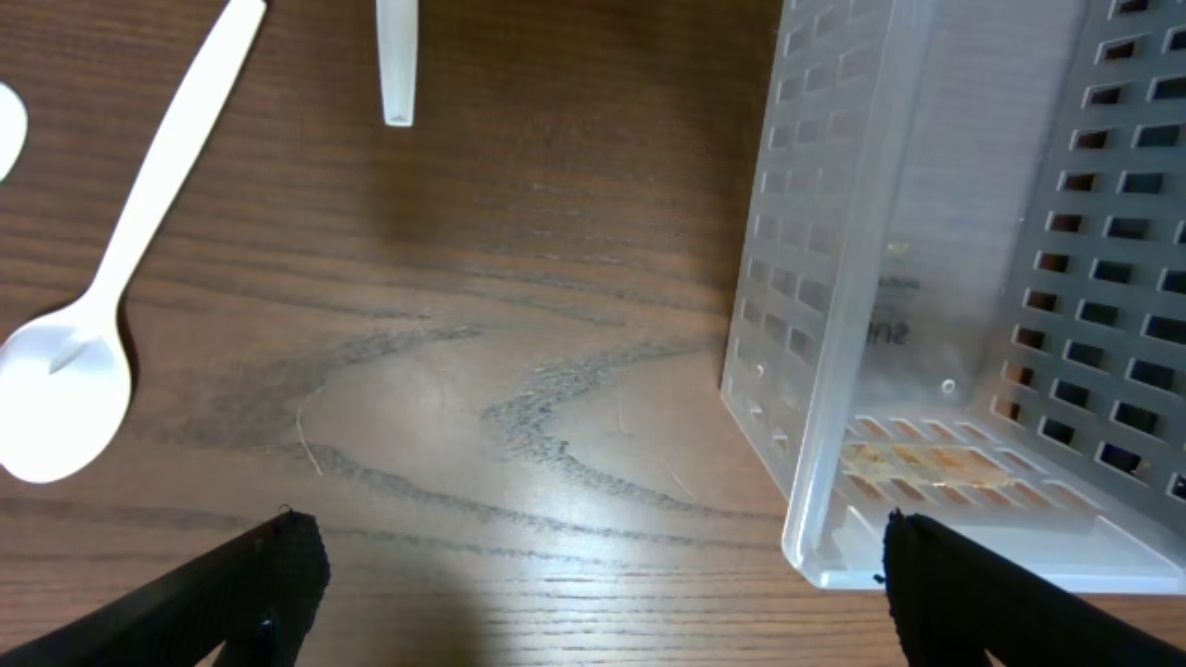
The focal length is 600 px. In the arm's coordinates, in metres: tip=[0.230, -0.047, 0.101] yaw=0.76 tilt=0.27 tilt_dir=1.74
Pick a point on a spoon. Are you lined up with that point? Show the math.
Spoon: pixel (63, 358)
Going straight down, the gripper lands at: (543, 357)
Offset right in the image ≈ -0.144 m
Offset up in the image ≈ 0.005 m
Image right, in the arm's axes = (cos(yaw), sin(yaw)) = (cos(0.76), sin(0.76)) = (0.725, 0.689)
Image up, in the arm's axes = (-sin(yaw), cos(yaw)) = (-0.689, 0.725)
Move = offset right × image right + offset up × image up = -0.144 × (0.725, 0.689) + 0.005 × (-0.689, 0.725) = (-0.108, -0.096) m
Goal = tip + move = (0.230, -0.047) + (-0.108, -0.096) = (0.122, -0.143) m
Distance to move = √((-0.108)² + (-0.096)²) = 0.144 m
Lined up (within 0.02 m)? 0.144 ≥ 0.02, so no
